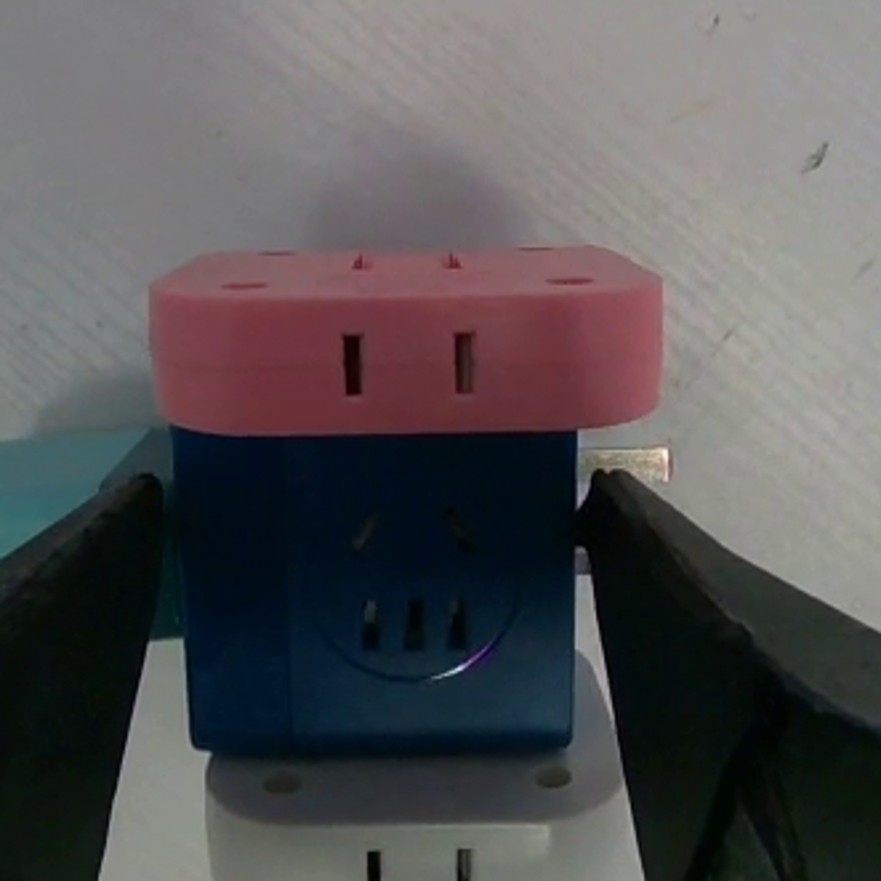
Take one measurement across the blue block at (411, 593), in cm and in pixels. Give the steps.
Real size ~ 5.7 cm
Edge pixels: (185, 591), (574, 596)
Apparent size = sqrt((574 - 185)**2 + (596 - 591)**2) = 389 px
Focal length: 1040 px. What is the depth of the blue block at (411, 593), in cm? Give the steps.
Depth = focal length * real size / apparent size = 1040 * 5.7 / 389 = 15.2 cm
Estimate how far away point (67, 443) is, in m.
0.196
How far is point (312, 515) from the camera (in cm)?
14.9
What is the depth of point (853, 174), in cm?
20.2
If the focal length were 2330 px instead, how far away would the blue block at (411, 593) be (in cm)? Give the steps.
Depth = focal length * real size / apparent size = 2330 * 5.7 / 389 = 34.1 cm
